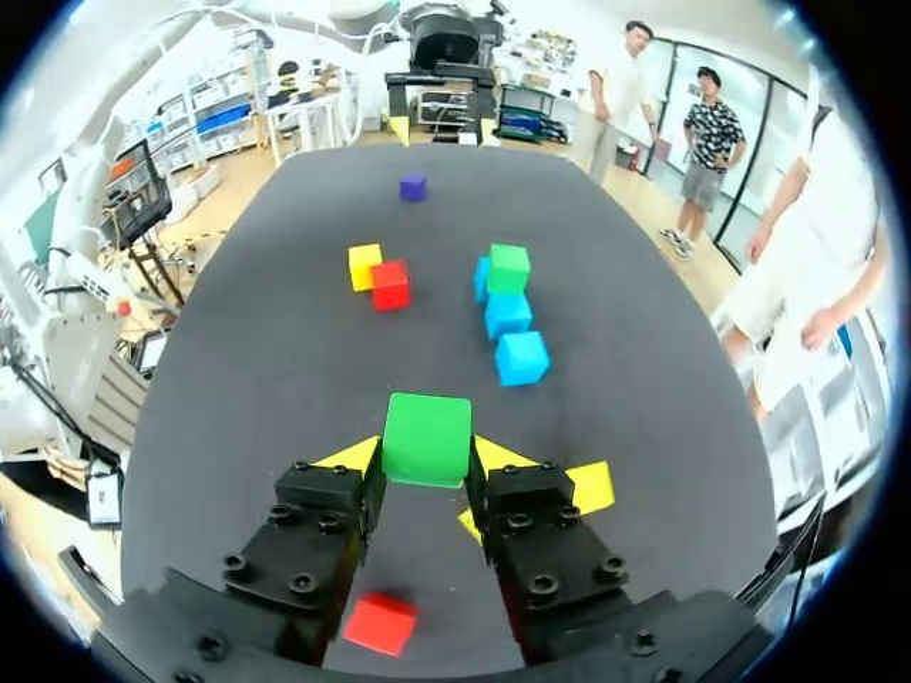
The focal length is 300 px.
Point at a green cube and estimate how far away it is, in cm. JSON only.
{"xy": [427, 434], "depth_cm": 9.4}
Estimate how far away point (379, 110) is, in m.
2.992
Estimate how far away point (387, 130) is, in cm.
313.1
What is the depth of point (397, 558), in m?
0.144
